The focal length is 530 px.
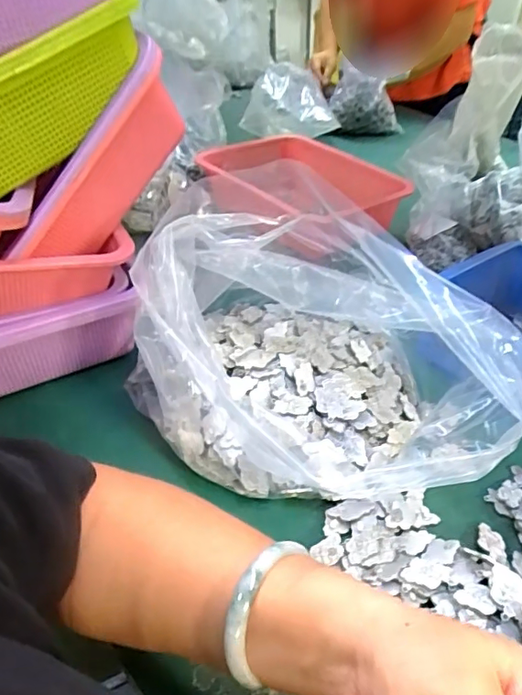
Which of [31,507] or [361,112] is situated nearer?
[31,507]

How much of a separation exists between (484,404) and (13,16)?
17.13 inches

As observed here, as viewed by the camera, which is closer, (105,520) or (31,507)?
(31,507)

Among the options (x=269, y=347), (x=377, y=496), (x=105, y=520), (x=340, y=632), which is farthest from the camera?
(x=269, y=347)

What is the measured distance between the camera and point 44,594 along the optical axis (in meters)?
0.251

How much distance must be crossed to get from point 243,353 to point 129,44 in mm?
262

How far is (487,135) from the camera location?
95.4cm

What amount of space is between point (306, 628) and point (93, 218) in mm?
421

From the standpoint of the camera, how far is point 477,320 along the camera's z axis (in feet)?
1.308

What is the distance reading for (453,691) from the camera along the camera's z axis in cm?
15.8

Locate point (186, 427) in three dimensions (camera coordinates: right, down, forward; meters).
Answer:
(-0.064, 0.071, 0.463)

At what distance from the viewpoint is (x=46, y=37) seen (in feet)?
1.338

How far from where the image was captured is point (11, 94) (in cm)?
41.5

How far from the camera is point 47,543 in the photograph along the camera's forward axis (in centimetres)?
25.8

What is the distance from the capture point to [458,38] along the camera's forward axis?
124.8 cm

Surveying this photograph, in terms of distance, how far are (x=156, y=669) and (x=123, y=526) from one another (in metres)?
0.125

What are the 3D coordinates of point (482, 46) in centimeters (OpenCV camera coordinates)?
(36.9, -49.6, 89.1)

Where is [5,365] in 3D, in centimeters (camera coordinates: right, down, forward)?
(-22.9, 1.9, 50.1)

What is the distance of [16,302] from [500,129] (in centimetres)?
86.7

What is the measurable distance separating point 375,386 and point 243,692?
0.283 metres

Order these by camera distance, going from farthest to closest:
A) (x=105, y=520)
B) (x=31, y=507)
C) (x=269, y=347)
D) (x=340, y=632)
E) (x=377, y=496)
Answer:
1. (x=269, y=347)
2. (x=377, y=496)
3. (x=105, y=520)
4. (x=31, y=507)
5. (x=340, y=632)

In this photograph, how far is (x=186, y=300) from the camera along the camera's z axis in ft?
1.388

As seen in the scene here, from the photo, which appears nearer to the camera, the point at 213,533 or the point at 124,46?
the point at 213,533
